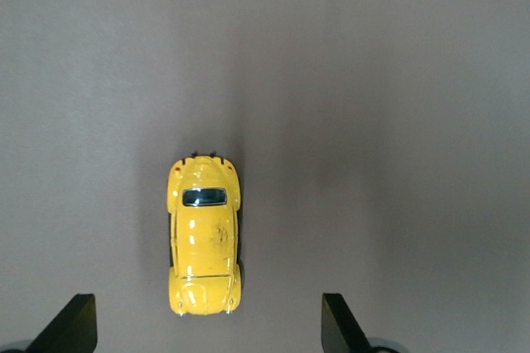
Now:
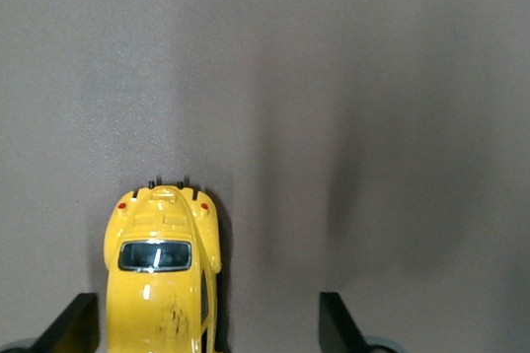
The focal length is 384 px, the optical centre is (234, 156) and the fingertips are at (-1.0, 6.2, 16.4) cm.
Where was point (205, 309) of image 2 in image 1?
[235, 228]
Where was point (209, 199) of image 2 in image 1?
[231, 164]
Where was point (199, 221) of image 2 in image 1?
[227, 177]
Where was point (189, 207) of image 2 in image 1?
[220, 169]
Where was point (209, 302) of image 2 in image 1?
[235, 226]
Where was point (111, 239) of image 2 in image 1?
[174, 186]
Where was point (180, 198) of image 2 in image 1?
[213, 163]
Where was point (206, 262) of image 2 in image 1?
[232, 202]
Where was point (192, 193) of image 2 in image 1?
[220, 160]
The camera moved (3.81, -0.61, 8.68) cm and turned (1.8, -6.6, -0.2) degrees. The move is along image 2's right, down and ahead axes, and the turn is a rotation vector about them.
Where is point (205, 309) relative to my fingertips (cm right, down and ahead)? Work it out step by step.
Same point in image 1: (235, 228)
Lens distortion: small
Corrected for the turn = (235, 228) rotated by (-1.8, 6.6, 0.2) degrees = (279, 241)
Shift in x = 279 − 205 = 74 px
Pixels from centre = 279 − 234 = 45 px
Depth = (focal length × move right − pixels from centre × move ahead) / shift = (384 × 3.81 − 45 × 8.68) / 74 = (1463.04 − 390.6) / 74 = 1072.44 / 74 = 14.5 cm
Right of the camera = (x − centre x) × depth / focal length = (205 − 234) × 14.5 / 384 = -1.1 cm
Down from the camera = (y − centre y) × depth / focal length = (309 − 156) × 14.5 / 384 = 5.8 cm
Offset = (right, down, depth) − fingertips = (-1.1, 5.8, 14.5) − (-1.0, 6.2, 16.4) = (-0.1, -0.4, -1.9) cm
Would closing now pinch that exact spot? yes
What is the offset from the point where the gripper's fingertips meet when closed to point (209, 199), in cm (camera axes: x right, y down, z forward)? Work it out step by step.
Same point in image 1: (231, 164)
Lens distortion: small
Corrected for the turn = (231, 164) rotated by (-1.8, 6.6, 0.2) degrees = (275, 176)
Shift in x = 275 − 209 = 66 px
Pixels from centre = 275 − 234 = 41 px
Depth = (focal length × move right − pixels from centre × move ahead) / shift = (384 × 3.81 − 41 × 8.68) / 66 = (1463.04 − 355.88) / 66 = 1107.16 / 66 = 16.8 cm
Right of the camera = (x − centre x) × depth / focal length = (209 − 234) × 16.8 / 384 = -1.1 cm
Down from the camera = (y − centre y) × depth / focal length = (199 − 156) × 16.8 / 384 = 1.9 cm
Offset = (right, down, depth) − fingertips = (-1.1, 1.9, 16.8) − (-1.0, 6.2, 16.4) = (-0.1, -4.3, 0.4) cm
Would closing now pinch that exact spot? no
